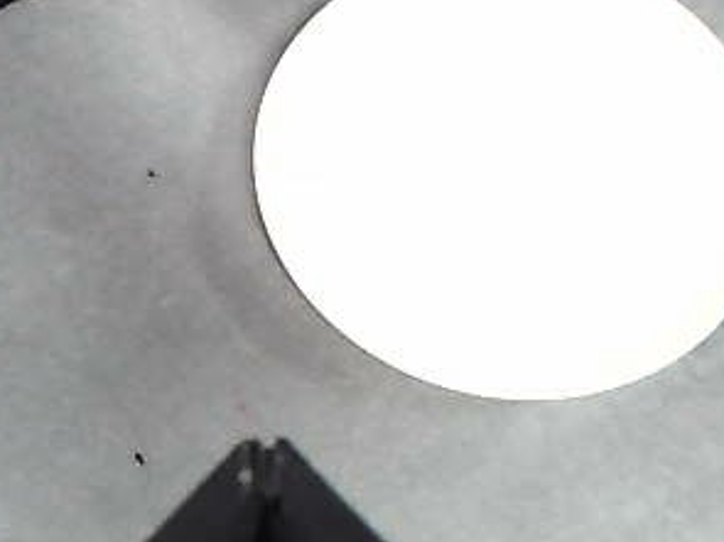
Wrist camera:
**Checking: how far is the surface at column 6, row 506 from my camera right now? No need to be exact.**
About 42 centimetres from the camera.

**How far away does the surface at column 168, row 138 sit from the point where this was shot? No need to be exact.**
Depth: 48 centimetres.

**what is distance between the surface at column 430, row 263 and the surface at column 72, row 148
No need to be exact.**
My estimate is 16 centimetres.

